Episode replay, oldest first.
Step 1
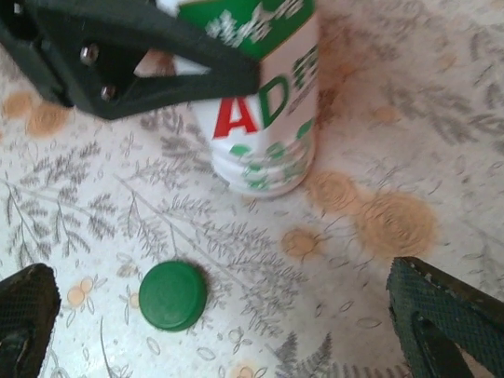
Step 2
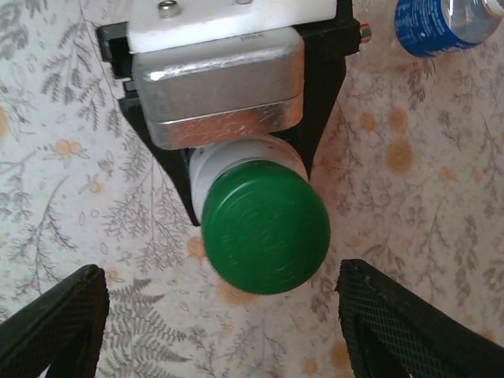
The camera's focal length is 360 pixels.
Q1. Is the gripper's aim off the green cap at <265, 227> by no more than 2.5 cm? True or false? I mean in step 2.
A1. true

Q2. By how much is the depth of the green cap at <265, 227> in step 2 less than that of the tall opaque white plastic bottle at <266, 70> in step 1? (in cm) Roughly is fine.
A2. 3 cm

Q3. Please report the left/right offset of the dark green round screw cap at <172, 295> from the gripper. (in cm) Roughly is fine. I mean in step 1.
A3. left: 3 cm

